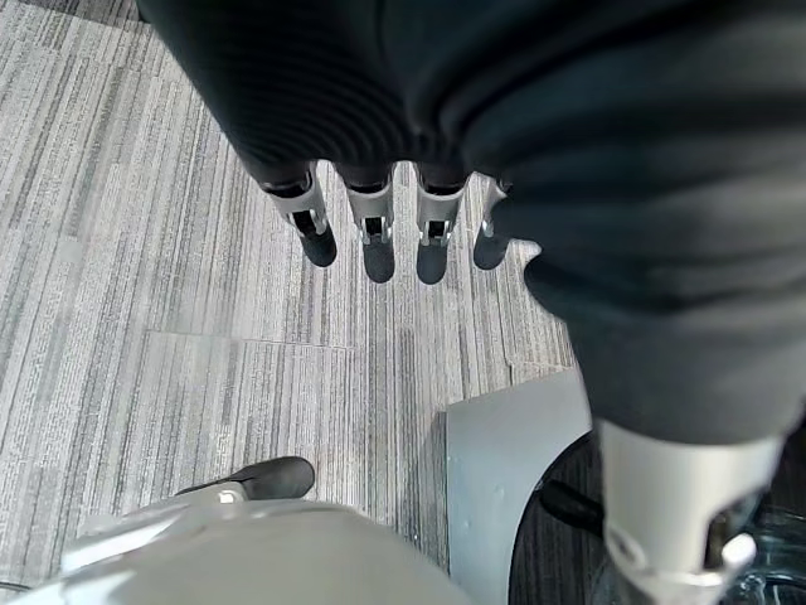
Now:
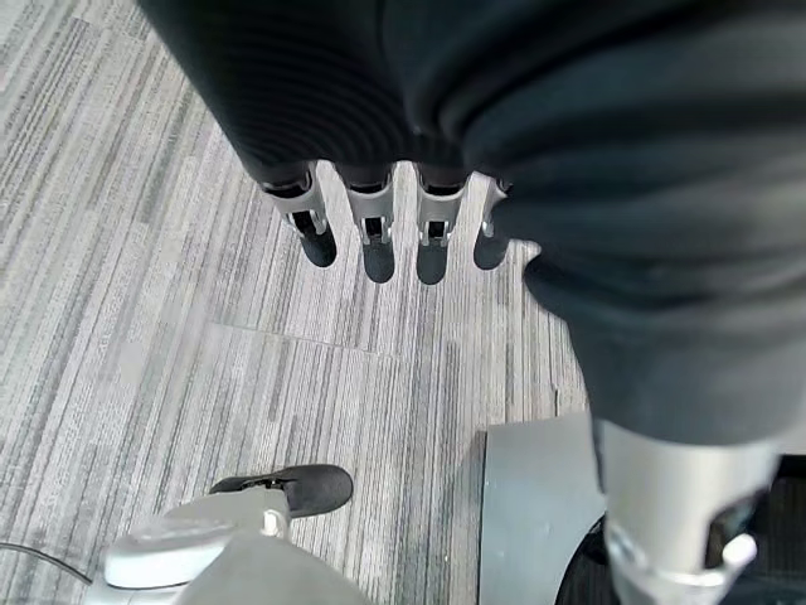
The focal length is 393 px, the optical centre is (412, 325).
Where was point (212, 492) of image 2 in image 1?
[169, 499]
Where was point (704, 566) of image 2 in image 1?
on the gripper
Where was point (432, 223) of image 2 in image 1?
on the gripper
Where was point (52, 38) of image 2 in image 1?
out of view
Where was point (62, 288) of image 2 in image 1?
out of view
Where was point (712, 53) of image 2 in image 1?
on the gripper
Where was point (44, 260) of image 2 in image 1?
out of view
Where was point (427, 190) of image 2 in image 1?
on the gripper
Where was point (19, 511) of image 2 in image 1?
out of view
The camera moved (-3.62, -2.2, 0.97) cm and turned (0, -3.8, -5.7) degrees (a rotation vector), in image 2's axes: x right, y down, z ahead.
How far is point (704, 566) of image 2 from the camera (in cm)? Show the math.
Same point in image 1: it moves with the camera, so can't triangulate
Depth by eye ≈ 9.1 cm
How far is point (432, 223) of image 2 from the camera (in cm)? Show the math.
Same point in image 1: it moves with the camera, so can't triangulate
Depth by eye ≈ 16.1 cm
